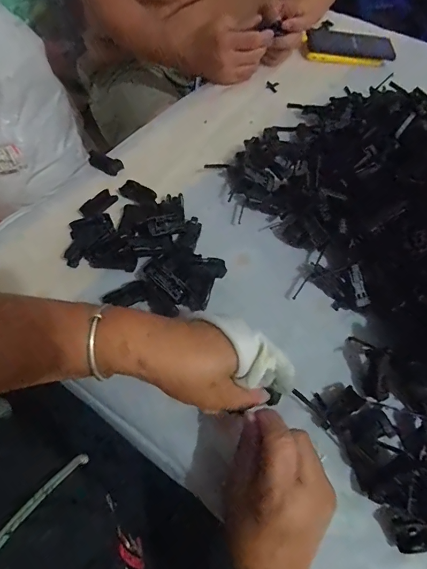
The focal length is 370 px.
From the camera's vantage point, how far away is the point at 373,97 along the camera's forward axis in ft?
1.814

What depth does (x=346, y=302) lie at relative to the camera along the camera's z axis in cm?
40.5

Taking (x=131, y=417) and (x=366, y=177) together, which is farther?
(x=366, y=177)

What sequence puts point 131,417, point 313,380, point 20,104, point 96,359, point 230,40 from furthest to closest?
point 20,104, point 230,40, point 313,380, point 131,417, point 96,359

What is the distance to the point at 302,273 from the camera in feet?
1.402

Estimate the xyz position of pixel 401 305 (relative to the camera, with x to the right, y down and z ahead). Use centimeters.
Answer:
(18.6, 2.0, 36.7)

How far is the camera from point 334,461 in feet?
1.059

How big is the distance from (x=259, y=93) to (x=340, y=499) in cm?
58.3

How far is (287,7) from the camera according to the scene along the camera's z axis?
0.620 meters

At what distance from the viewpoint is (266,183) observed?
0.480 m

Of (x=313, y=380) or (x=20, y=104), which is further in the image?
(x=20, y=104)

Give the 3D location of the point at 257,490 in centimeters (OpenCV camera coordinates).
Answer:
(2.9, 13.5, 24.4)

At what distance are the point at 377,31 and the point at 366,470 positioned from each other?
793mm

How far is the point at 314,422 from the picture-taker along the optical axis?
1.109 ft

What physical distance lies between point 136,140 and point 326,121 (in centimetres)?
27.8

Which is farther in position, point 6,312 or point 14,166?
point 14,166

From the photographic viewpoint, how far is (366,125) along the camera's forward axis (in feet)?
1.681

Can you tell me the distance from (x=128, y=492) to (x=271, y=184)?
40.1 centimetres

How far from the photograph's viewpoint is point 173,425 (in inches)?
12.88

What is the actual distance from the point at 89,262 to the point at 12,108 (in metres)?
0.641

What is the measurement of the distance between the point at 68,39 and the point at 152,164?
0.888 metres

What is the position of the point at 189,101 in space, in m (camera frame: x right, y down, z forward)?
(-0.038, -0.290, 0.586)

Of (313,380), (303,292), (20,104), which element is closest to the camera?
(313,380)
